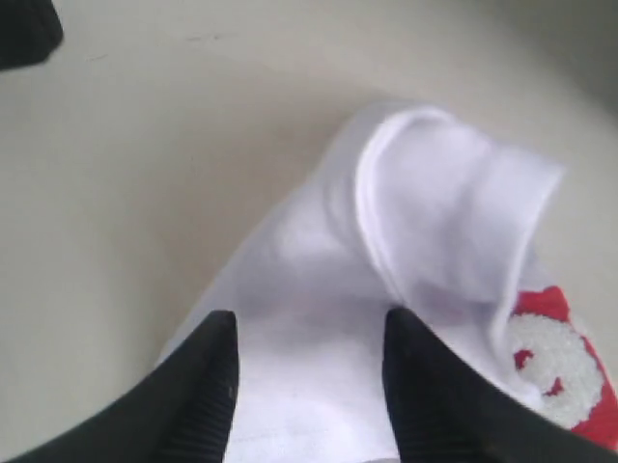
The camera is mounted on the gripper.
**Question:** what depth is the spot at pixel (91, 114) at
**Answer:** about 44.1 cm

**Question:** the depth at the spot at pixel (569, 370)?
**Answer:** about 21.5 cm

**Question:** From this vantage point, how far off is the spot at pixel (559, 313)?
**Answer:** about 22.9 cm

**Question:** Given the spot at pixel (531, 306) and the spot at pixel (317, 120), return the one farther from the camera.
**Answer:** the spot at pixel (317, 120)

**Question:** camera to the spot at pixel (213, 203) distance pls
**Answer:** about 34.2 cm

